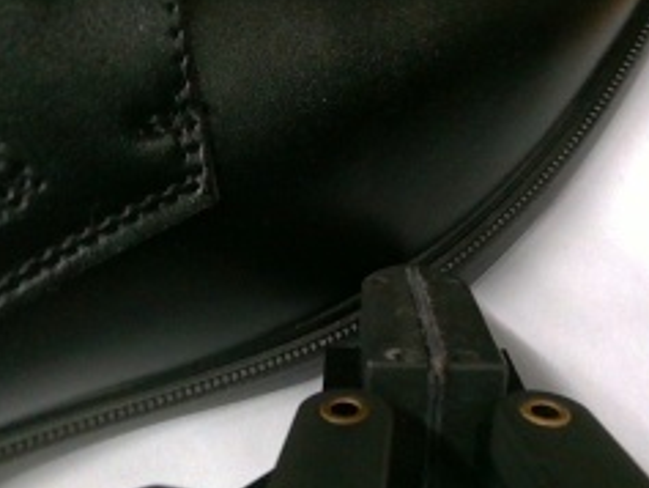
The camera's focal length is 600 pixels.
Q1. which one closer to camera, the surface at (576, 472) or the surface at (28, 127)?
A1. surface at (576, 472)

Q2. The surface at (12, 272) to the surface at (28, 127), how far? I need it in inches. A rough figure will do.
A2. 1

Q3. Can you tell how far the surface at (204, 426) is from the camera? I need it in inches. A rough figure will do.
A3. 4

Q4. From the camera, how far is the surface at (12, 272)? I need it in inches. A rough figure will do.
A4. 4

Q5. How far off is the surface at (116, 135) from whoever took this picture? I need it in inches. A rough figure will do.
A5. 4

